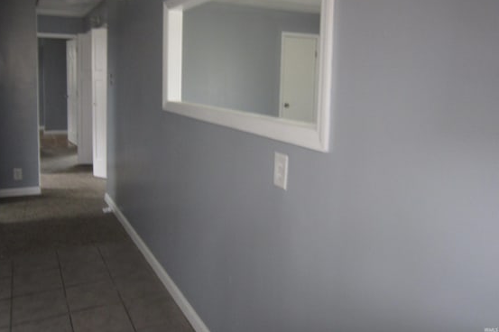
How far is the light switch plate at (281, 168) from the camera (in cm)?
150.9
